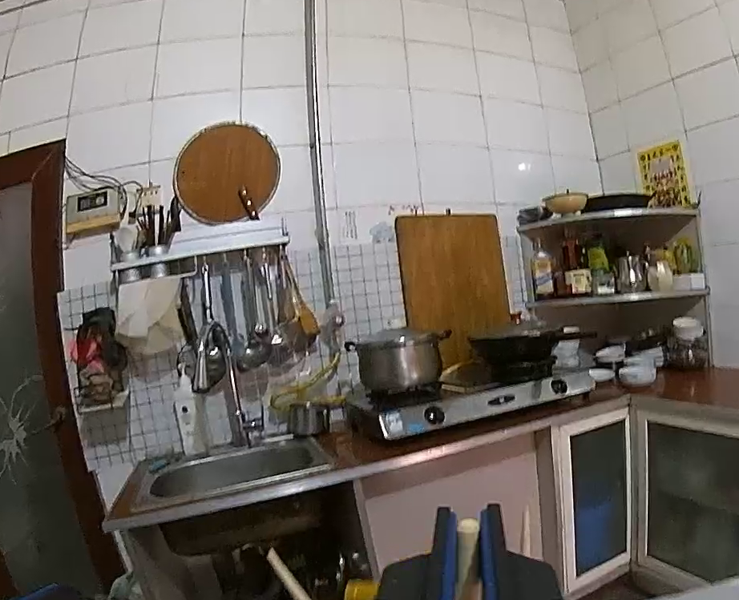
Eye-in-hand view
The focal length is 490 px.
At what distance from the camera does the spot at (324, 296) appear? (Unit: meters) No need to be exact. Answer in JSON.
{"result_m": 1.7}

depth from camera for the spot at (64, 247)
(Unit: meters) No need to be exact. Answer in JSON.
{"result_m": 1.5}

Need depth of the spot at (306, 572) from the camera. (Unit: meters) No need to be exact. Answer in JSON.
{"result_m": 1.5}

How far off is the spot at (597, 462) from whoever took this picture? (Unit: meters) No need to be exact. Answer in JSON.
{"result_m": 1.3}

Of the two, the spot at (190, 275) and the spot at (401, 293), which is closest to the camera? Answer in JSON.
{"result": "spot at (190, 275)"}

At what distance from the camera does the spot at (414, 22) appear? (Unit: meters) No need to be exact. Answer in JSON.
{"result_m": 1.9}

Checking: how far is the spot at (597, 462) from the spot at (306, 572)? (Unit: meters) No need to be exact. Answer in JSON.
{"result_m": 1.0}

